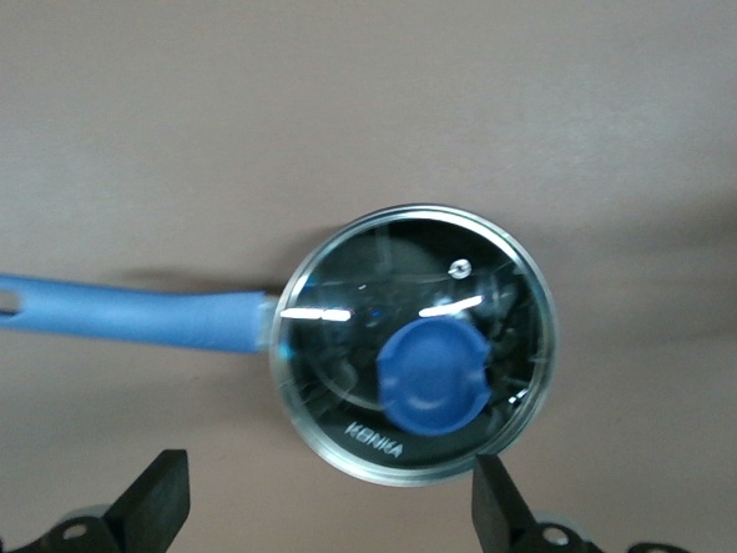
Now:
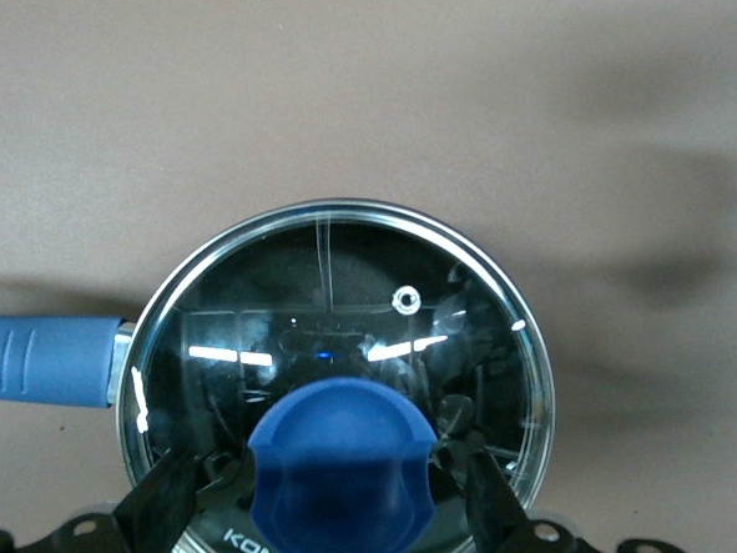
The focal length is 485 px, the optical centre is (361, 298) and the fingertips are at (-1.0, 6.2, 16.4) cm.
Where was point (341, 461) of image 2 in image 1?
[434, 366]
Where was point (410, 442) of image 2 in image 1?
[474, 353]
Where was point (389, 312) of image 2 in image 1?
[447, 279]
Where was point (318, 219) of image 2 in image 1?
[398, 219]
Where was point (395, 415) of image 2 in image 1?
[464, 337]
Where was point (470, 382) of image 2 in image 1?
[500, 327]
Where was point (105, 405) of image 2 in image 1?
[255, 351]
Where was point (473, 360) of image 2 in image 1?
[503, 311]
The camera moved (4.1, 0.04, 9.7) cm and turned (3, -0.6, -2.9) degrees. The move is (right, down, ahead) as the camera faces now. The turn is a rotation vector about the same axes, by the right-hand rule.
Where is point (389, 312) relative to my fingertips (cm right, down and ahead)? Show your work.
Match in image 1: (447, 279)
Lens distortion: small
With the camera's turn undone = (447, 279) rotated by (-3, 0.6, 2.9) degrees = (452, 309)
Disparity in x = 452 - 389 = 63 px
Pixels from centre = 452 - 361 = 91 px
Depth = (focal length * move right - pixels from centre * move ahead) / disparity = (485 * 4.1 - 91 * 9.7) / 63 = (1988.5 - 882.7) / 63 = 1105.8 / 63 = 17.6 cm
Right of the camera = (x - centre x) * depth / focal length = (389 - 361) * 17.6 / 485 = 1.0 cm
Down from the camera = (y - centre y) * depth / focal length = (312 - 298) * 17.6 / 485 = 0.5 cm
Offset = (right, down, depth) - fingertips = (1.0, 0.5, 17.6) - (-1.0, 6.2, 16.4) = (2.0, -5.7, 1.2) cm
Between the fingers? no
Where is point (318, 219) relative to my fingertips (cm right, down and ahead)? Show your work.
Match in image 1: (398, 219)
Lens distortion: small
With the camera's turn undone = (398, 219) rotated by (-3, 0.6, 2.9) degrees = (406, 247)
Disparity in x = 406 - 318 = 88 px
Pixels from centre = 406 - 361 = 45 px
Depth = (focal length * move right - pixels from centre * move ahead) / disparity = (485 * 4.1 - 45 * 9.7) / 88 = (1988.5 - 436.5) / 88 = 1552 / 88 = 17.6 cm
Right of the camera = (x - centre x) * depth / focal length = (318 - 361) * 17.6 / 485 = -1.6 cm
Down from the camera = (y - centre y) * depth / focal length = (219 - 298) * 17.6 / 485 = -2.9 cm
Offset = (right, down, depth) - fingertips = (-1.6, -2.9, 17.6) - (-1.0, 6.2, 16.4) = (-0.6, -9.1, 1.2) cm
Between the fingers? no
